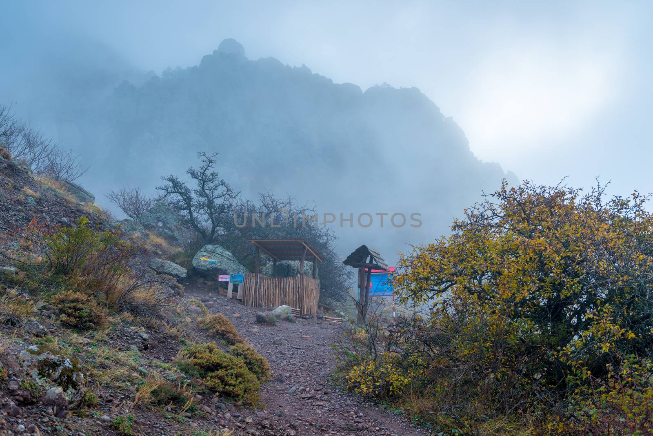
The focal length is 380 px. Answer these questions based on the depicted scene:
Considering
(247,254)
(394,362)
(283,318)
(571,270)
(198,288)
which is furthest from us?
(247,254)

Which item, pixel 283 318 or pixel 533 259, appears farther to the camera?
pixel 283 318

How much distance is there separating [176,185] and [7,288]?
1646 centimetres

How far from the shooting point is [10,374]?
2.73 m

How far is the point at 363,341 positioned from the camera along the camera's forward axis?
6777 mm

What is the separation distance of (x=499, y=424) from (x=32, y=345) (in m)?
4.50

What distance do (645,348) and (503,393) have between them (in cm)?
160

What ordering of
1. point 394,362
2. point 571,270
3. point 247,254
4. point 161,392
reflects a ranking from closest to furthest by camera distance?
point 161,392
point 571,270
point 394,362
point 247,254

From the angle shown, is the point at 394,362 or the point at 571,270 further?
the point at 394,362

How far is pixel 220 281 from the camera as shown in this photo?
15531 mm

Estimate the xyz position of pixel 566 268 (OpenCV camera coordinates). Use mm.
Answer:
(3027, 641, 4812)

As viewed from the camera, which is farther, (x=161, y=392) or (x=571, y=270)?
(x=571, y=270)

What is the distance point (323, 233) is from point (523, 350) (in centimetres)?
2012

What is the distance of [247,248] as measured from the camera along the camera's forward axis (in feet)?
66.5

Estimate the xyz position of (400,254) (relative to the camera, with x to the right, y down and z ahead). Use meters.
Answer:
(1.18, 0.58, 6.11)

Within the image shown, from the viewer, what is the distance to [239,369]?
15.8 ft

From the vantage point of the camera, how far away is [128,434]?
2.94 metres

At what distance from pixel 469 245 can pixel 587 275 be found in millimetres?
1416

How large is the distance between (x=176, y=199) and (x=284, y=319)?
1342 centimetres

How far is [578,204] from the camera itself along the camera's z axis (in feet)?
18.2

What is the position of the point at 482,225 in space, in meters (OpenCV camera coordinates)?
(2.43, 0.12, 5.94)

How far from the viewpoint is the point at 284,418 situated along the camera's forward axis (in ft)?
15.1

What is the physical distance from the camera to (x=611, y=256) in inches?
179
